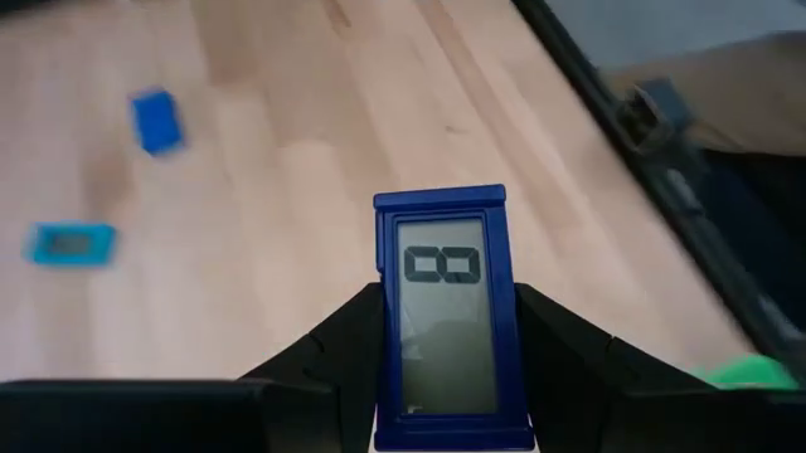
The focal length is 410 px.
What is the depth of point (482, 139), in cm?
38.1
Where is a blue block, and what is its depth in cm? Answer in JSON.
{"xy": [158, 126], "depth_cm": 38.7}
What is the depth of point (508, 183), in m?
0.363
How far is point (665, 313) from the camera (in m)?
0.315
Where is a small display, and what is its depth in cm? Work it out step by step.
Pixel: (446, 329)
Edge pixels: (444, 222), (449, 413)
Size in the image = sqrt((449 - 444)^2 + (413 - 222)^2) = 191 px
Real size ≈ 4.4 cm
Distance = focal length * real size / size in the image = 410 * 4.4 / 191 = 9.4 cm
